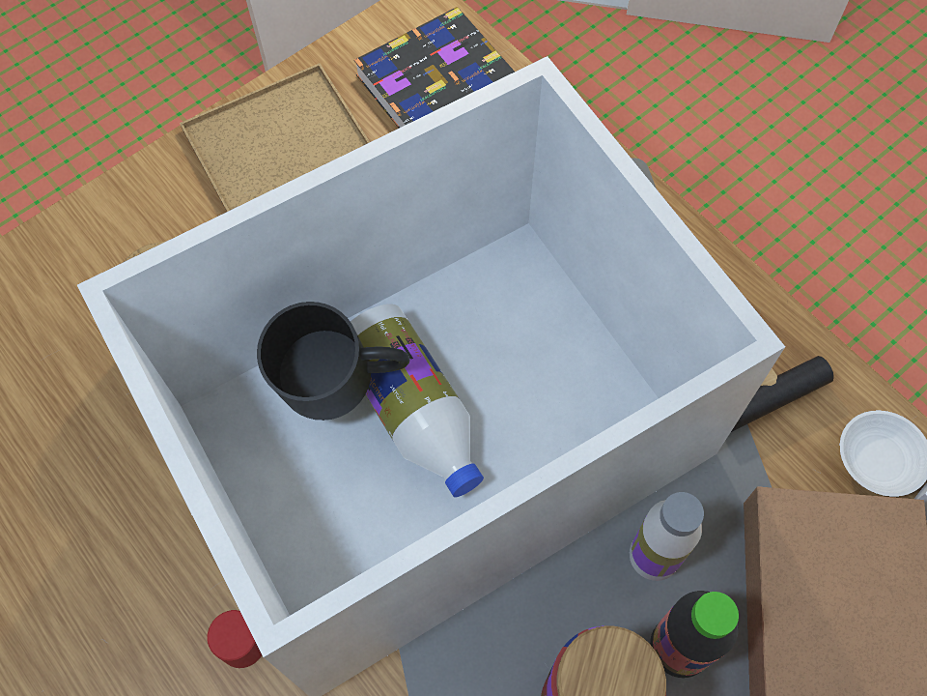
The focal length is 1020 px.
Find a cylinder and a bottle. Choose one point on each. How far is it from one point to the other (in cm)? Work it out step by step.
Cylinder: at (233, 640), depth ≈ 79.9 cm
Bottle: at (418, 402), depth ≈ 85.1 cm
Difference across the image ≈ 23.2 cm
Depth difference = 85.1 − 79.9 = 5.2 cm
Straight-line distance = √(difference across the image² + depth difference²) = √(23.2² + 5.2²) = 23.8 cm
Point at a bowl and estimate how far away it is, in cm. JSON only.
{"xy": [884, 452], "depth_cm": 90.1}
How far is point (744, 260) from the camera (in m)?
0.991
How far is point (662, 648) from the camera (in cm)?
78.6
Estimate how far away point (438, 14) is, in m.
1.127
